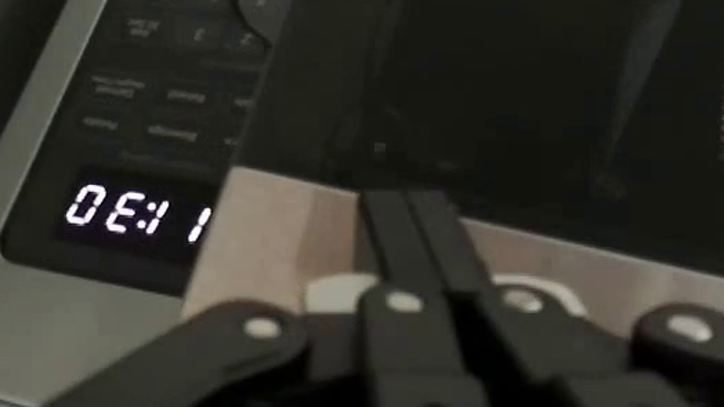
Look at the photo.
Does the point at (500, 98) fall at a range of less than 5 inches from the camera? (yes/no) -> no
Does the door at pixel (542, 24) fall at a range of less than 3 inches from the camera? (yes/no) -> no
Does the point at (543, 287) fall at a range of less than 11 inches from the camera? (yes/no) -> yes
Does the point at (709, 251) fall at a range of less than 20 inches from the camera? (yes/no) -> yes
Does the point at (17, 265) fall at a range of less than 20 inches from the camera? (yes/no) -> yes
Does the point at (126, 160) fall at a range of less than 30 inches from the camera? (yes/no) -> yes
